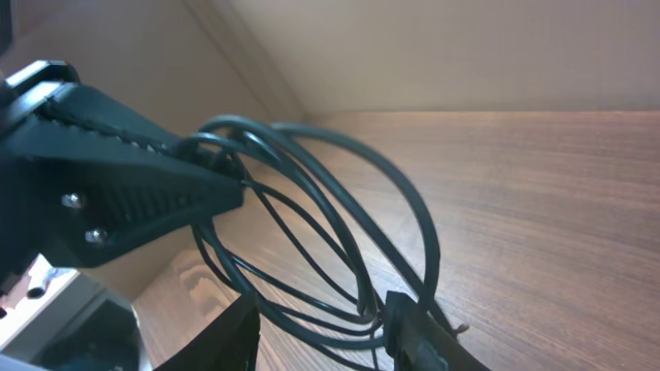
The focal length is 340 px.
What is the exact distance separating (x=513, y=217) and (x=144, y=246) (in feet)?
2.98

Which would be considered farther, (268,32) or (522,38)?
(268,32)

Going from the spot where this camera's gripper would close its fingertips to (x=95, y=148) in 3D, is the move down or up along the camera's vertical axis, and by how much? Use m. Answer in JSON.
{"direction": "up", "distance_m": 0.048}

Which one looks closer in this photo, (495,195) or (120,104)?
(120,104)

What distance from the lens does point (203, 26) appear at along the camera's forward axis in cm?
92.9

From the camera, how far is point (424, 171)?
2.122 feet

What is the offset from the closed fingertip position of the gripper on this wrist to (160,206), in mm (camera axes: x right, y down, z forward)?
(-70, -26, 46)

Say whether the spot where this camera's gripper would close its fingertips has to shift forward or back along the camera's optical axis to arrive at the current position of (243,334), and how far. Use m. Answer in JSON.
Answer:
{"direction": "back", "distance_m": 0.018}

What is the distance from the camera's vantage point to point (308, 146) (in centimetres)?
98.0

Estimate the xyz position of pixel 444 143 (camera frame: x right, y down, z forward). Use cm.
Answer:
(23.6, -8.2, 66.7)

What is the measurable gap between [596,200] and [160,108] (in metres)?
0.96

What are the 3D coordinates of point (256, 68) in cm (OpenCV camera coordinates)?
(-21.8, -36.2, 103.5)

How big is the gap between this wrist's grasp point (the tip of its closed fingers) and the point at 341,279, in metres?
0.50

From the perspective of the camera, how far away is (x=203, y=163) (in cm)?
14.0

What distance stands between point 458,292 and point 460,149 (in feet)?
0.95

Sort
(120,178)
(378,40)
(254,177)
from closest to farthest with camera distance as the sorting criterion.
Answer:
(120,178) → (378,40) → (254,177)

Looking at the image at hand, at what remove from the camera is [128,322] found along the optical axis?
207.2 centimetres

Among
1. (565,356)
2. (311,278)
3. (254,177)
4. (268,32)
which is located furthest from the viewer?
(254,177)

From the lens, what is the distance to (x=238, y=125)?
12.4 centimetres

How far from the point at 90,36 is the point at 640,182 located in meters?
1.09

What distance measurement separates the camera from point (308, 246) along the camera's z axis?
2.226ft

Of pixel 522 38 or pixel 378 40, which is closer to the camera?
pixel 522 38

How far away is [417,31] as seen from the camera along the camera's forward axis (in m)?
0.64

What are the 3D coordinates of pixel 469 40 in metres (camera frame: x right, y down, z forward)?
(0.254, -0.256, 0.589)

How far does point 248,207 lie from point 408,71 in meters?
0.55

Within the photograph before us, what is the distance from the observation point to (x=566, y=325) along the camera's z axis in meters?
0.36

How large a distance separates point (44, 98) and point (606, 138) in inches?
24.84
